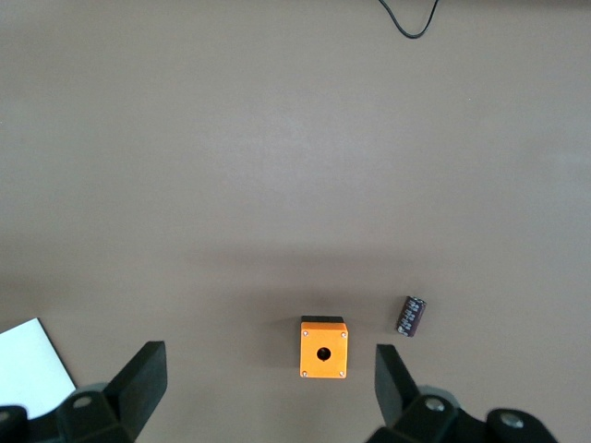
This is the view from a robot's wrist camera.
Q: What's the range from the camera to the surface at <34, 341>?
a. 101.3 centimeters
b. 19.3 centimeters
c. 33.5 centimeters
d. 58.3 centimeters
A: d. 58.3 centimeters
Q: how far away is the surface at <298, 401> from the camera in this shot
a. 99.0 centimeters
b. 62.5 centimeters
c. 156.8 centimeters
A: b. 62.5 centimeters
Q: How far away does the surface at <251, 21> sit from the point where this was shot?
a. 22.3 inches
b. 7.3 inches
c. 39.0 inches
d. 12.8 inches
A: a. 22.3 inches
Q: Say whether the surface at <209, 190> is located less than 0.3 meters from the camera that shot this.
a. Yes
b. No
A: b. No
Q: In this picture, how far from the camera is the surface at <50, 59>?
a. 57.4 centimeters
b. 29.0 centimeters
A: a. 57.4 centimeters
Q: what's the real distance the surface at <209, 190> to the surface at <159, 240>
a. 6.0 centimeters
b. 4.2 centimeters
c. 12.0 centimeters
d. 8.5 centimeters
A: c. 12.0 centimeters
